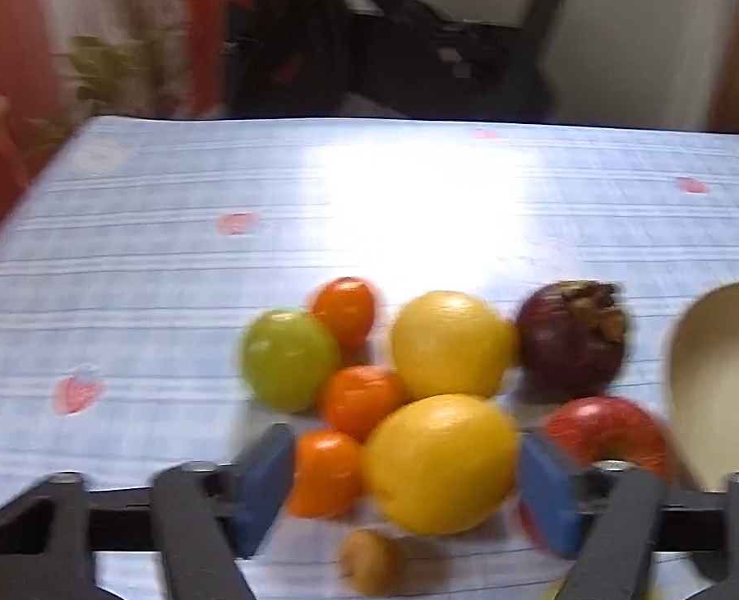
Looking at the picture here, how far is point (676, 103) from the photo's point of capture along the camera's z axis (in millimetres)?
1135

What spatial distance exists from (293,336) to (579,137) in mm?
357

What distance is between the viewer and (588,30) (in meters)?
1.170

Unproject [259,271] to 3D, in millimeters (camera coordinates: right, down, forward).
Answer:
(-68, -17, 373)

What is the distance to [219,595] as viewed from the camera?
0.066 m

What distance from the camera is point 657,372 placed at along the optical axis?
0.312 m

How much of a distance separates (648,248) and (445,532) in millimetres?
265

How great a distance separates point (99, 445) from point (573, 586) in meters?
0.268

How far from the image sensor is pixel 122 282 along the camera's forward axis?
0.365 metres

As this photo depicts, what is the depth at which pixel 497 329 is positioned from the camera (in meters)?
0.276

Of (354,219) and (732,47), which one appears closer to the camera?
(354,219)

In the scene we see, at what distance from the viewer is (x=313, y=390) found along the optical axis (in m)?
0.279

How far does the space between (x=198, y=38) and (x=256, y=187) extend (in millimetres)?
756

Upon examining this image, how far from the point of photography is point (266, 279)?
36.7cm

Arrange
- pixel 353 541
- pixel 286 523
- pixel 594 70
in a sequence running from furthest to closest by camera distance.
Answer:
1. pixel 594 70
2. pixel 286 523
3. pixel 353 541

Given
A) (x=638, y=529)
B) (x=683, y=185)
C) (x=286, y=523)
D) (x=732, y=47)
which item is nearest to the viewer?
(x=638, y=529)

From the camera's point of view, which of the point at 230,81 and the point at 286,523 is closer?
the point at 286,523

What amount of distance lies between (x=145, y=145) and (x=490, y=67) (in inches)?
29.24

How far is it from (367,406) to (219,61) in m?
1.044

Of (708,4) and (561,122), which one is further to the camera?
(561,122)

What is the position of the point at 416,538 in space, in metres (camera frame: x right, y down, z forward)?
(0.019, 0.102, 0.248)

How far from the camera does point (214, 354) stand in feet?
1.060

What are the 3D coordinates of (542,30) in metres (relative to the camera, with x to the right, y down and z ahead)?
(0.295, -0.466, 0.957)
